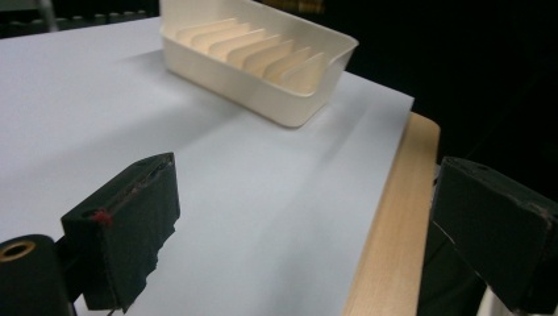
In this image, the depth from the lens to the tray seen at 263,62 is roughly 0.350 m.
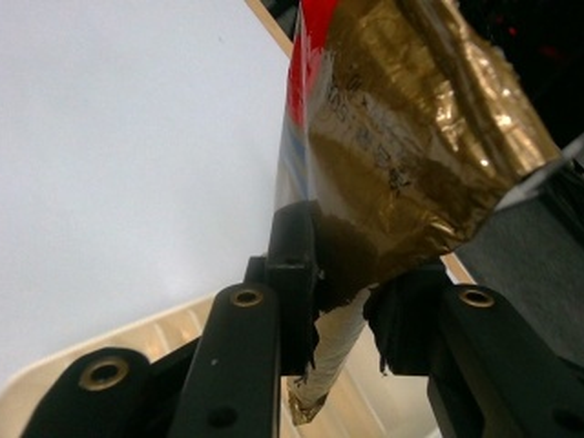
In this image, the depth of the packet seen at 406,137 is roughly 0.062 m.
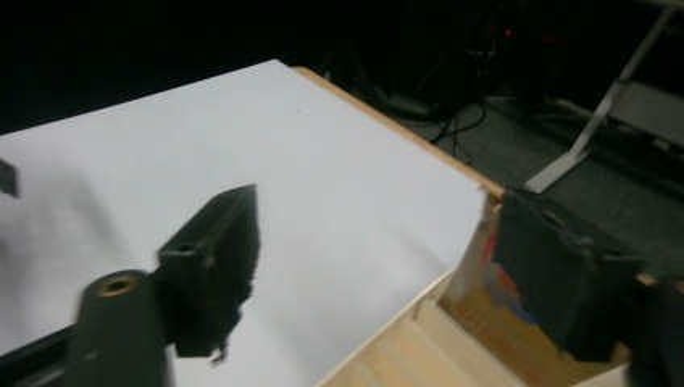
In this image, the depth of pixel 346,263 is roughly 0.357 m.
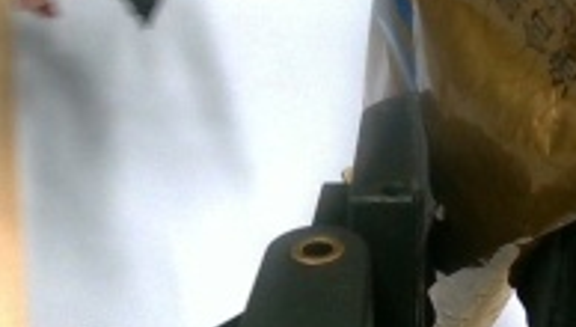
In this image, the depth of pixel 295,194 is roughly 0.414 m.
